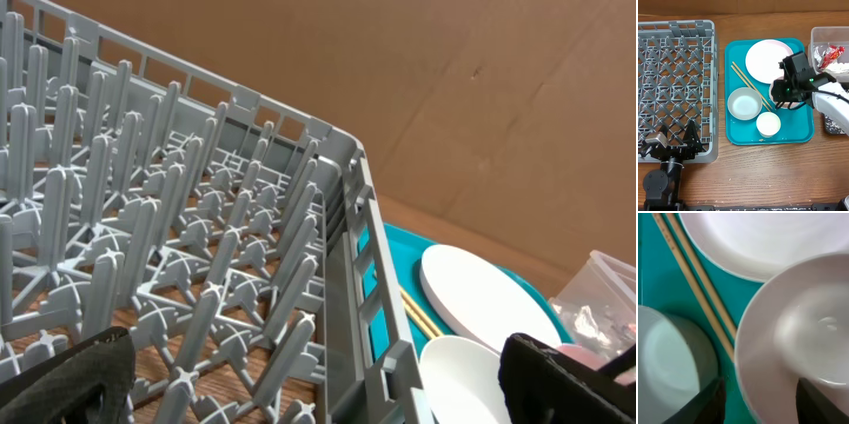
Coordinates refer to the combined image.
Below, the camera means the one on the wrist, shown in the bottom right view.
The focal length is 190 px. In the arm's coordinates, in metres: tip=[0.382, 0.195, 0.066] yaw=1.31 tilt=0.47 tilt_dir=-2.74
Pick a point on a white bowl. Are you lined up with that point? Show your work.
White bowl: at (832, 336)
Going straight down, the gripper lands at: (779, 360)
Error right in the image ≈ 0.037 m
Error up in the image ≈ 0.018 m
Image right, in the arm's axes = (cos(yaw), sin(yaw)) = (cos(1.31), sin(1.31)) = (0.258, 0.966)
Image up, in the arm's axes = (-sin(yaw), cos(yaw)) = (-0.966, 0.258)
Move = error right × image right + error up × image up = 0.037 × (0.258, 0.966) + 0.018 × (-0.966, 0.258) = (-0.008, 0.040) m
Goal = tip + move = (0.382, 0.195) + (-0.008, 0.040) = (0.374, 0.235) m
Distance to move = √((-0.008)² + 0.040²) = 0.041 m
Lined up (within 0.02 m)? 0.041 ≥ 0.02, so no
